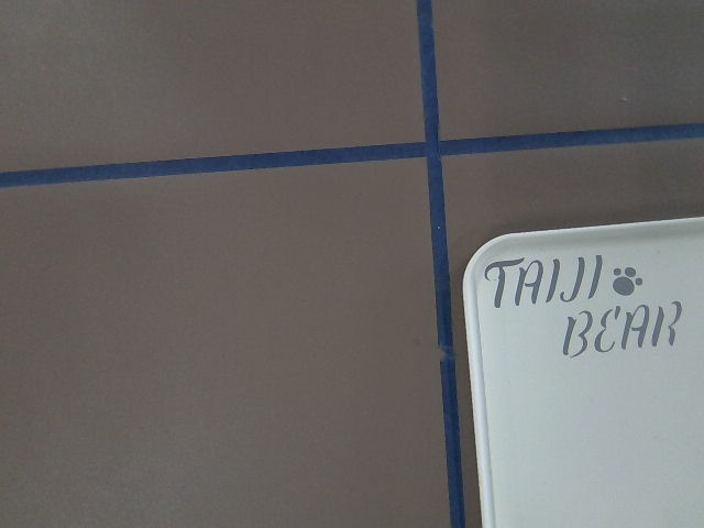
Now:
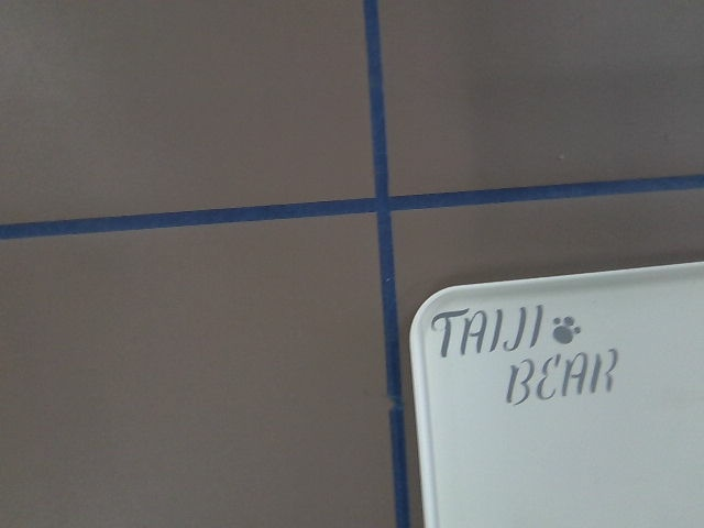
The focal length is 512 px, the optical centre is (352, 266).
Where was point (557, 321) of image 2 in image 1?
[617, 272]
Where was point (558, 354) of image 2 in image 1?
[618, 306]
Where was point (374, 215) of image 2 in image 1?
[424, 160]
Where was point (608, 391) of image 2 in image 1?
[671, 344]
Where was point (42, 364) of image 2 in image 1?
[86, 312]
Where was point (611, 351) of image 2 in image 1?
[674, 303]
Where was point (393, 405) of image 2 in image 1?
[444, 355]
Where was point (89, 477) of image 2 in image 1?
[135, 427]
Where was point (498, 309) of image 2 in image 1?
[555, 259]
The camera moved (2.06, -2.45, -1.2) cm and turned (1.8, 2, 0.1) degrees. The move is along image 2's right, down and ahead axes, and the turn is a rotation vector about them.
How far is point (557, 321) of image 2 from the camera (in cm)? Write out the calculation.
Match in image 1: (617, 272)
Lens distortion: small
Corrected for the turn = (617, 272) rotated by (-1.8, -2, -0.1) degrees = (595, 287)
Disparity in x = 595 − 557 = 38 px
Pixels from centre = 595 − 352 = 243 px
Depth = (focal length × move right − pixels from centre × move ahead) / disparity = (512 × 2.06 − 243 × (-1.2)) / 38 = (1054.72 − (-291.6)) / 38 = 1346.32 / 38 = 35.4 cm
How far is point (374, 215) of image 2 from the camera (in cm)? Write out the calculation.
Match in image 1: (424, 160)
Lens distortion: small
Corrected for the turn = (424, 160) rotated by (-1.8, -2, -0.1) degrees = (405, 177)
Disparity in y = 177 − 215 = -38 px
Pixels from centre = 177 − 266 = -89 px
Depth = (focal length × move down − pixels from centre × move ahead) / disparity = (512 × (-2.45) − (-89) × (-1.2)) / (-38) = (-1254.4 − 106.8) / (-38) = -1361.2 / (-38) = 35.8 cm
